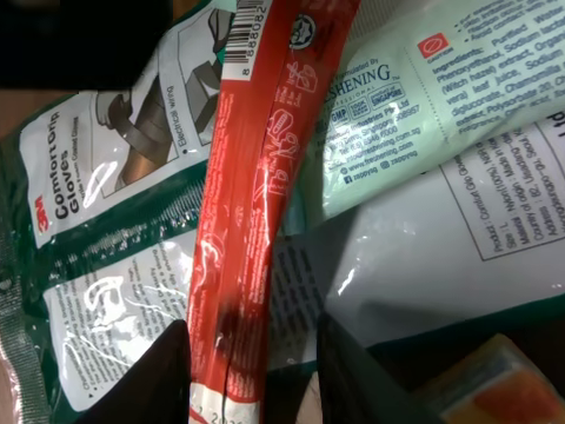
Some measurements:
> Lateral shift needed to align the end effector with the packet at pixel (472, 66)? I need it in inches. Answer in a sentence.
Measured sideways from the fingers, the position of the packet at pixel (472, 66) is 1.8 in to the right.
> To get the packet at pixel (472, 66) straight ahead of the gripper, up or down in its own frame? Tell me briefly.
The gripper should go up.
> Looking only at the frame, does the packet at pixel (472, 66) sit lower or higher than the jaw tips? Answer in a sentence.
In the frame, the packet at pixel (472, 66) appears higher than the jaw tips.
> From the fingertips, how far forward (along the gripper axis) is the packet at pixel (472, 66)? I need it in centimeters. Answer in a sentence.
Along where the gripper points, the separation between its tips and the packet at pixel (472, 66) is 0.9 cm.
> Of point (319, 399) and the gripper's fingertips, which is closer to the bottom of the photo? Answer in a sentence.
Point (319, 399) is closer to the bottom edge than the gripper's fingertips.
